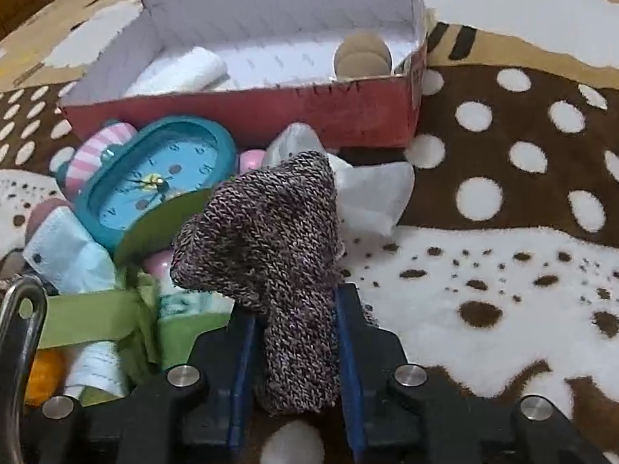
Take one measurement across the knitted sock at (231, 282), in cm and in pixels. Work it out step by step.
True size ≈ 4.7 cm
Endpoints: (174, 282), (338, 282)
Apparent size = 338 - 174 = 164 px
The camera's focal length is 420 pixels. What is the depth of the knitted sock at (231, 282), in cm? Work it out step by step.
Distance = focal length × true size / apparent size = 420 × 4.7 / 164 = 12.0 cm
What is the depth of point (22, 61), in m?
0.611
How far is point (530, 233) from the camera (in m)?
0.186
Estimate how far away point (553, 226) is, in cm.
18.6
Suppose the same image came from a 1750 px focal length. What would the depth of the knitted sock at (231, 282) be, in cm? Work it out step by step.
Distance = focal length × true size / apparent size = 1750 × 4.7 / 164 = 50.2 cm
